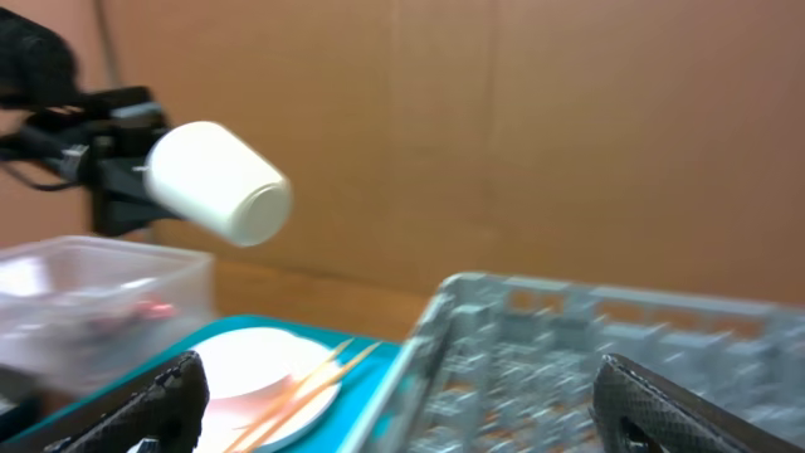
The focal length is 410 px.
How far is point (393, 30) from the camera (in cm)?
60.7
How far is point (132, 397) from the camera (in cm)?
7.1
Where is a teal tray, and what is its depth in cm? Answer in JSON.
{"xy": [375, 369], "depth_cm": 47.7}
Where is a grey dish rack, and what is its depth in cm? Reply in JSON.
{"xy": [530, 331], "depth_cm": 48.4}
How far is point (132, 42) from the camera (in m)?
0.853
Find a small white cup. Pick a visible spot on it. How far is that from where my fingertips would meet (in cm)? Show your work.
Where the fingertips would meet: at (398, 374), depth ≈ 9.5 cm
Small white cup: at (214, 181), depth ≈ 28.7 cm
Forward = object depth - fingertip depth = 28.7 - 9.5 = 19.2 cm
Right of the fingertips ≈ -13.0 cm
Down from the fingertips ≈ -6.5 cm
Distance = sqrt(forward^2 + right^2 + down^2) = sqrt(19.2^2 + (-13.0)^2 + (-6.5)^2) = 24.1 cm
